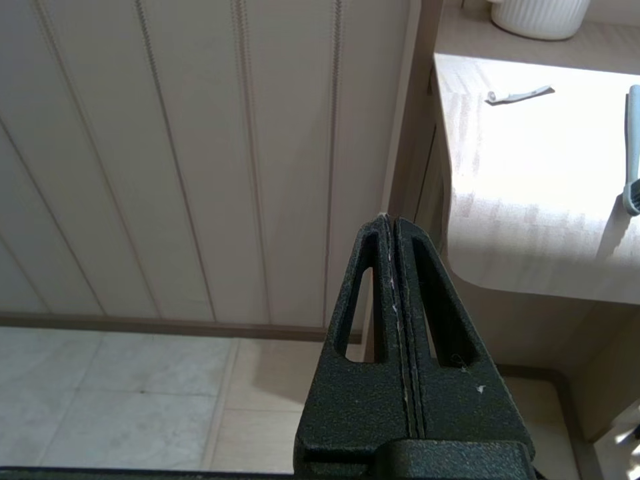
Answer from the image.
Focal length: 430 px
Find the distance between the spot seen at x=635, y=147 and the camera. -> Looking through the camera, the spot seen at x=635, y=147 is about 0.30 meters away.
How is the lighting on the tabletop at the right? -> Very bright, with washed-out areas
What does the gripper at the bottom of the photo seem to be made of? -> The gripper seems to be made of dark, textured plastic.
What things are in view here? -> There is a black gripper, a panelled upright surface, a tiled floor, a pale counter, a ribbed white container, a small whitish strip and part of a grey-blue handled object.
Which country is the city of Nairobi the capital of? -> Nairobi is the capital of Kenya.
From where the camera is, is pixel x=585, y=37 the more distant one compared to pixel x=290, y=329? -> Nope.
